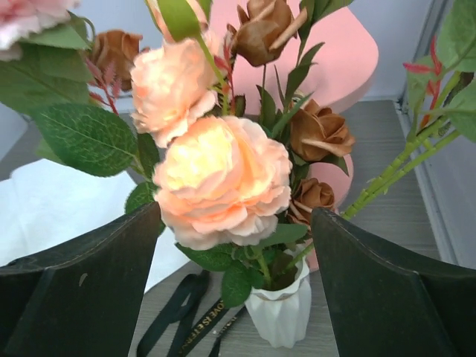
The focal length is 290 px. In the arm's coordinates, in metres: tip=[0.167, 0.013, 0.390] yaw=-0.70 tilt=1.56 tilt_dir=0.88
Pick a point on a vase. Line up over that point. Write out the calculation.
Vase: at (280, 312)
Where the gripper would land: (233, 213)
Offset right in the picture ≈ 0.009 m
Offset up in the picture ≈ -0.001 m
Picture right, in the arm's axes = (cos(yaw), sin(yaw)) = (cos(-0.70), sin(-0.70)) = (0.765, -0.644)
Picture up, in the arm's axes = (-sin(yaw), cos(yaw)) = (0.644, 0.765)
Move = offset right * picture right + offset up * picture up = 0.009 * (0.765, -0.644) + (-0.001) * (0.644, 0.765) = (0.006, -0.007) m
Target = tip + move = (0.167, 0.013) + (0.006, -0.007) = (0.173, 0.006) m
Length of the move = sqrt(0.006^2 + (-0.007)^2) = 0.009 m
Lined up before the move (within 0.02 m)? 0.009 < 0.02, so yes
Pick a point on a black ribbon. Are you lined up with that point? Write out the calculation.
Black ribbon: at (192, 288)
Where the gripper would land: (233, 213)
Offset right in the picture ≈ -0.152 m
Offset up in the picture ≈ 0.093 m, after correcting for the viewing angle (in raw pixels, the point is below the landing spot)
Picture right, in the arm's axes = (cos(yaw), sin(yaw)) = (cos(-0.70), sin(-0.70)) = (0.765, -0.644)
Picture up, in the arm's axes = (-sin(yaw), cos(yaw)) = (0.644, 0.765)
Move = offset right * picture right + offset up * picture up = -0.152 * (0.765, -0.644) + 0.093 * (0.644, 0.765) = (-0.056, 0.169) m
Target = tip + move = (0.167, 0.013) + (-0.056, 0.169) = (0.111, 0.182) m
Length of the move = sqrt((-0.056)^2 + 0.169^2) = 0.178 m
Lined up (within 0.02 m)? 0.178 >= 0.02, so no
